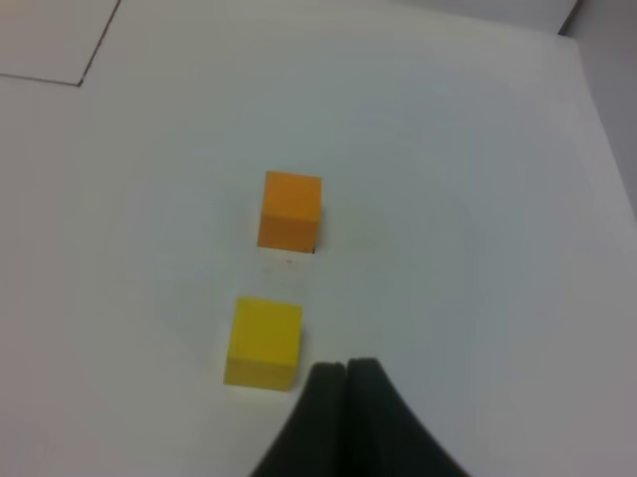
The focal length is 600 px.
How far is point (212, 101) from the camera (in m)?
0.53
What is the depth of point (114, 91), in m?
0.51
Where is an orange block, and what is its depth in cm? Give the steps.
Pixel: (291, 211)
Edge pixels: (286, 250), (296, 174)
Size in the image = sqrt((296 - 286)^2 + (250 - 174)^2) = 77 px
True size ≈ 5.6 cm
Depth = focal length * true size / size in the image = 600 * 5.6 / 77 = 43.6 cm
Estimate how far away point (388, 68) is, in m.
0.61
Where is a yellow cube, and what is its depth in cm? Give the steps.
Pixel: (262, 360)
Edge pixels: (258, 386), (270, 302)
Size in the image = sqrt((270 - 258)^2 + (386 - 302)^2) = 85 px
True size ≈ 5.3 cm
Depth = focal length * true size / size in the image = 600 * 5.3 / 85 = 37.4 cm
